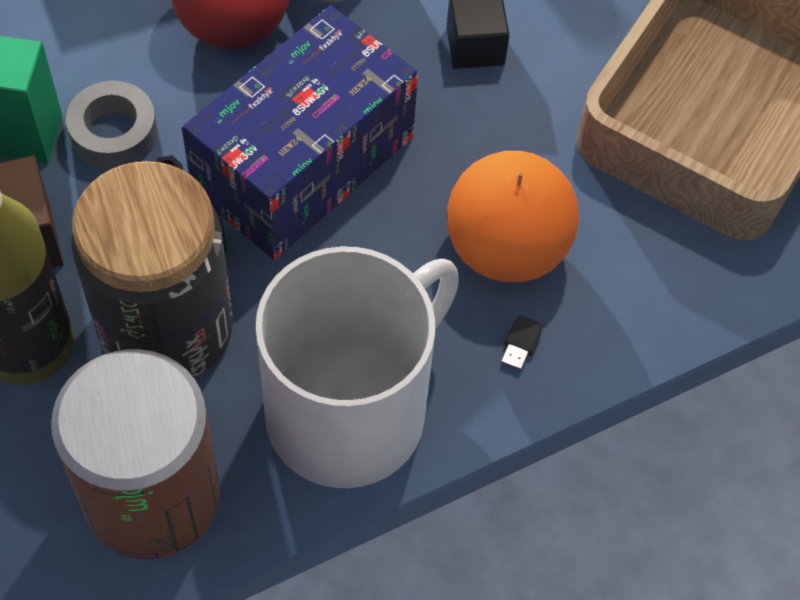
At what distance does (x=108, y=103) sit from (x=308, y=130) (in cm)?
15.0

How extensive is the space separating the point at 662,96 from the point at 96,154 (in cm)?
35.4

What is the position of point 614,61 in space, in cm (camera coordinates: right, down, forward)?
(13.0, -14.5, 92.8)

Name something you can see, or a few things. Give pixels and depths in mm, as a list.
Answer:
- can (138, 453): 726 mm
- jar (153, 264): 761 mm

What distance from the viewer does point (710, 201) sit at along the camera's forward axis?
906 millimetres

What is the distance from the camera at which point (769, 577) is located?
1475 mm

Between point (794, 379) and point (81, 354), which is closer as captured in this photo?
point (81, 354)

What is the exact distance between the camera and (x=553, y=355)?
2.893 feet

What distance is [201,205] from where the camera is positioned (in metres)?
0.779

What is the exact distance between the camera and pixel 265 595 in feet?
4.755

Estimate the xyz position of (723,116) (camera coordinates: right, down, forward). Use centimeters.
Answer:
(20.3, -11.5, 96.2)

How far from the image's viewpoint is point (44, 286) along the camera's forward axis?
796mm

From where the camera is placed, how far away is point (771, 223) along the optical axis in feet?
3.028

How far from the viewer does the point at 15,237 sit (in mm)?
756

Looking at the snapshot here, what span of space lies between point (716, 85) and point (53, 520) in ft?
1.599

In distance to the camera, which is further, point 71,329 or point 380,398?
point 71,329

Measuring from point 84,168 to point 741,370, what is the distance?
861 millimetres

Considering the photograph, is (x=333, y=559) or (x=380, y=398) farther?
(x=333, y=559)
